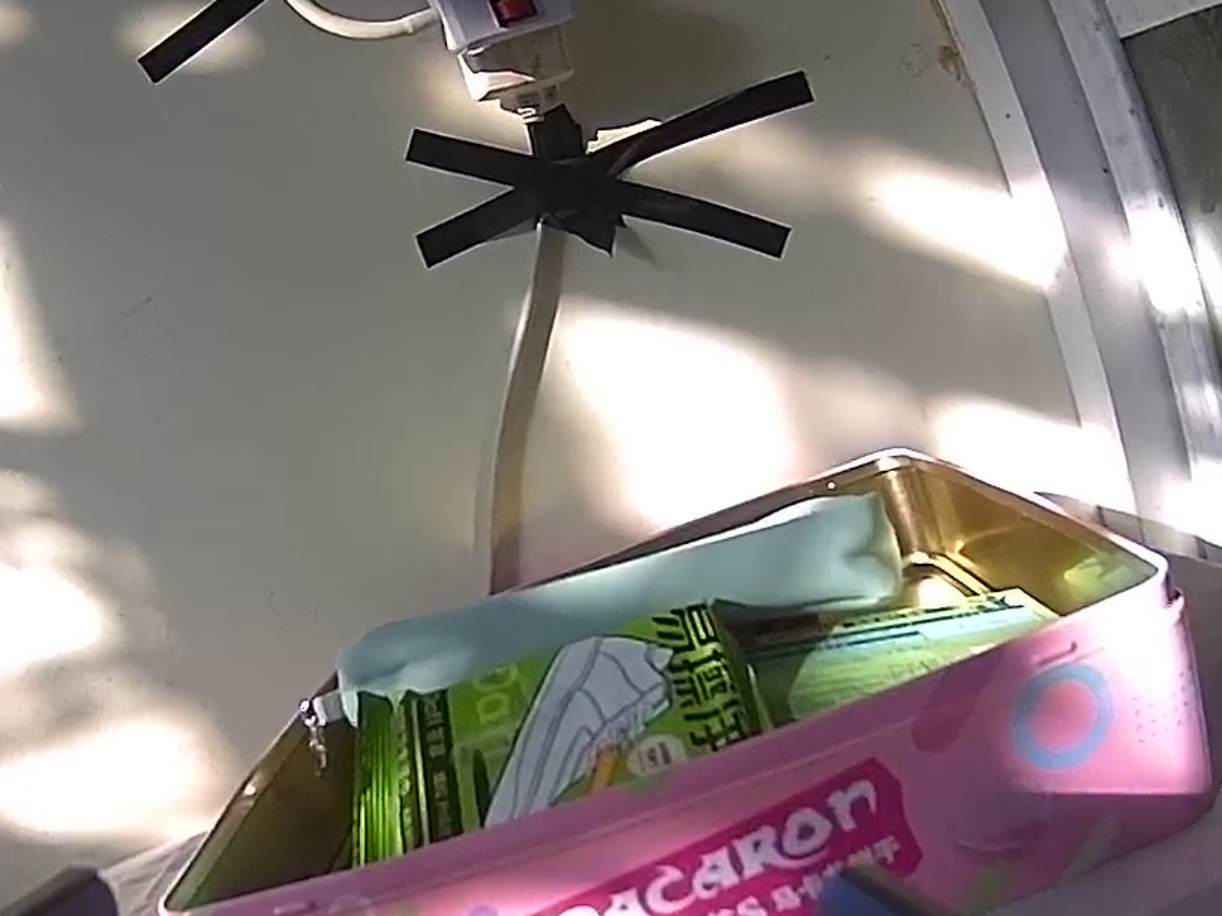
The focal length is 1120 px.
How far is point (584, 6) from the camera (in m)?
0.541
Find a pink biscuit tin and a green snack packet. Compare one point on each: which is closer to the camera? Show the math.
Pink biscuit tin: at (991, 777), depth ≈ 26.2 cm
Green snack packet: at (642, 696), depth ≈ 34.3 cm
Comparison: 26.2 < 34.3
Answer: pink biscuit tin
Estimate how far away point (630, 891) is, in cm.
27.8
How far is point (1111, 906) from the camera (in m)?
0.248
